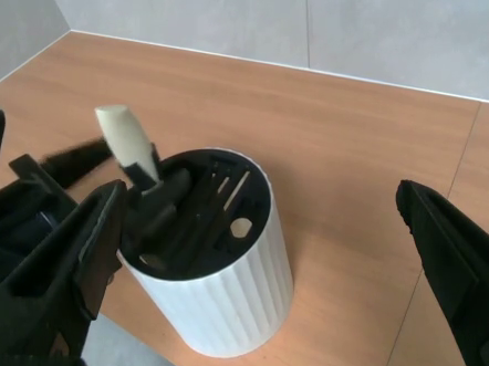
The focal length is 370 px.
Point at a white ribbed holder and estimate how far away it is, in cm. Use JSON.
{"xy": [225, 309], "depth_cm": 33.1}
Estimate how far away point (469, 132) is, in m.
0.585
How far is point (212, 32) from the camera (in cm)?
81.8
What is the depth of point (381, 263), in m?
0.477
